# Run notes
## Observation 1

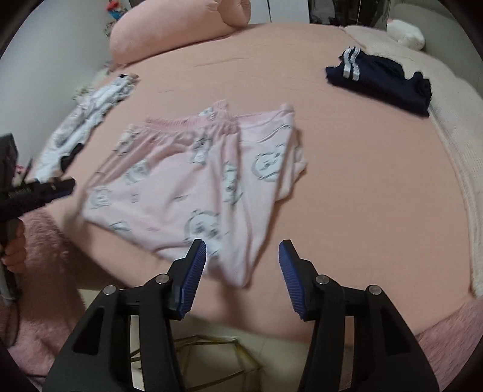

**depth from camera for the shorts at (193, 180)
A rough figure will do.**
183 millimeters

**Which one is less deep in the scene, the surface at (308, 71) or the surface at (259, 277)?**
the surface at (259, 277)

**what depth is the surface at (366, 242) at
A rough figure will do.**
136 millimeters

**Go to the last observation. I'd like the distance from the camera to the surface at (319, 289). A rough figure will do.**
68 millimeters

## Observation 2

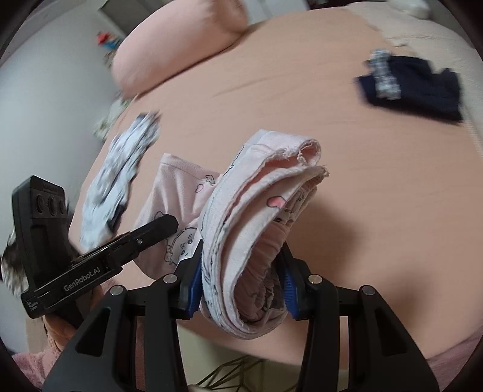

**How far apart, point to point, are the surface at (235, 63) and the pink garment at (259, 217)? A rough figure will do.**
627 millimeters

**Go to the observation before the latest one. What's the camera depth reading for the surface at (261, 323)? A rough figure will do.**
122 millimeters

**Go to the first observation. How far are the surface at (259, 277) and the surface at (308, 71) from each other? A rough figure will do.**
398 millimeters

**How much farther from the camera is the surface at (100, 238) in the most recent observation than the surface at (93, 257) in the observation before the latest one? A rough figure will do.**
170 millimeters

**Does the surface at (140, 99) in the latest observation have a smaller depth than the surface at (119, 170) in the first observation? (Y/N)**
N

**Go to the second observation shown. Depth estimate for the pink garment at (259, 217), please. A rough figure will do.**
81 millimeters

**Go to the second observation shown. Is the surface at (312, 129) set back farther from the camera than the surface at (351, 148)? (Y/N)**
Y

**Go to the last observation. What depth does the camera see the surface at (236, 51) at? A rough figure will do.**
578 millimeters

